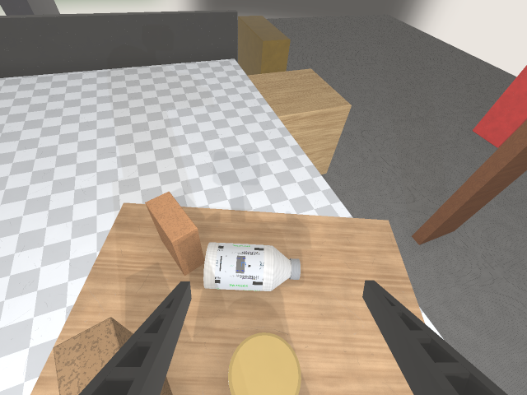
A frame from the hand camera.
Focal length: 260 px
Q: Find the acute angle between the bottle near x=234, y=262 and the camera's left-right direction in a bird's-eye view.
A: About 1°
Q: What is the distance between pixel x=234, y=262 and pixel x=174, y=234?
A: About 9 centimetres
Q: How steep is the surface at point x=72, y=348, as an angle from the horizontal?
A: About 0°
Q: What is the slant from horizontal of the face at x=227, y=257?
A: About 6°
